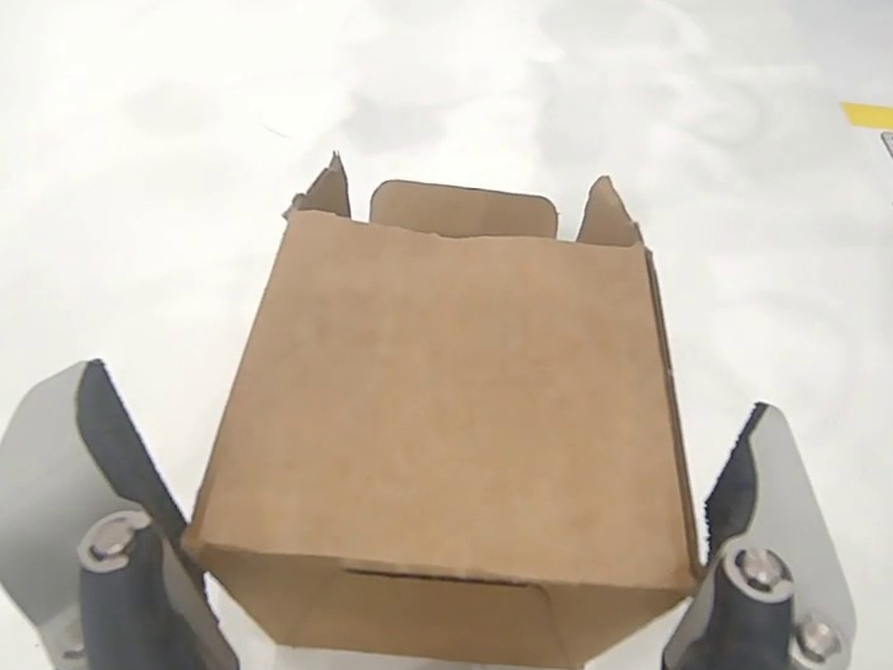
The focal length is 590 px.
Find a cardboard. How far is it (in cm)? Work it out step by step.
Pixel: (448, 461)
Endpoints: (230, 396), (678, 430)
Apparent span = sqrt((678 - 230)**2 + (430 - 396)**2) = 449 px
Physical span ~ 8.1 cm
Depth = focal length * physical span / apparent span = 590 * 8.1 / 449 = 10.6 cm
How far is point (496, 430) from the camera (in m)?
0.103
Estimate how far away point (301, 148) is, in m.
0.280
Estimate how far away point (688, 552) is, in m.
0.095
